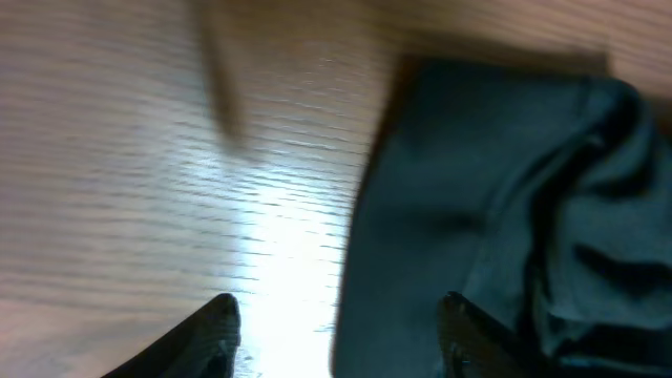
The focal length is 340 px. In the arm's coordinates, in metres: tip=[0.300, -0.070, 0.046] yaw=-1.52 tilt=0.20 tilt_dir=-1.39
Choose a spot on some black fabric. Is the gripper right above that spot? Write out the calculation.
Black fabric: at (515, 210)
Where the gripper would land: (310, 213)
Gap right in the image ≈ 0.088 m
Gap up in the image ≈ 0.002 m
Image right, in the arm's axes = (cos(yaw), sin(yaw)) = (cos(-1.52), sin(-1.52)) = (0.051, -0.999)
Image up, in the arm's axes = (-sin(yaw), cos(yaw)) = (0.999, 0.051)
Move = gap right × image right + gap up × image up = 0.088 × (0.051, -0.999) + 0.002 × (0.999, 0.051) = (0.006, -0.088) m
Target = tip + move = (0.300, -0.070) + (0.006, -0.088) = (0.306, -0.158) m
Length of the move = √(0.006² + (-0.088)²) = 0.088 m
Lined up (within 0.02 m)? 0.088 ≥ 0.02, so no
